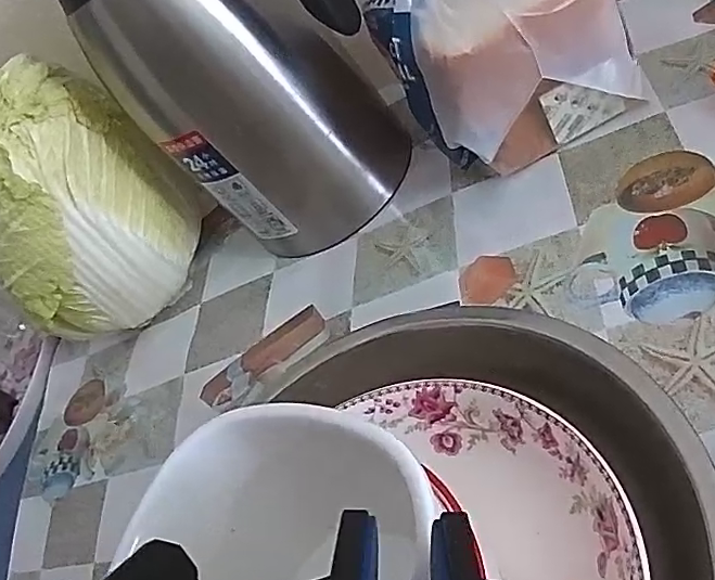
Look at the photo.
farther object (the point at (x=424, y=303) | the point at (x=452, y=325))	point at (x=424, y=303)
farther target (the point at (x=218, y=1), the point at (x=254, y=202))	point at (x=254, y=202)
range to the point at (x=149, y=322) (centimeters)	49
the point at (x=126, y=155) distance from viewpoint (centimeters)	41
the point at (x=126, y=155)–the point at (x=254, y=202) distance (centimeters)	10
